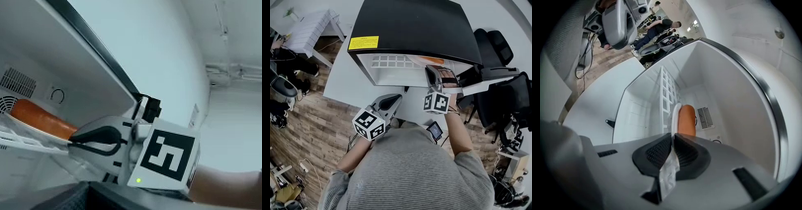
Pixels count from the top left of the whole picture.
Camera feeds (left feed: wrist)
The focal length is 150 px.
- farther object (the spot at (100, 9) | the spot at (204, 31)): spot at (204, 31)
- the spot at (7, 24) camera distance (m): 0.15
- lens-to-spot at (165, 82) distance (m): 1.86
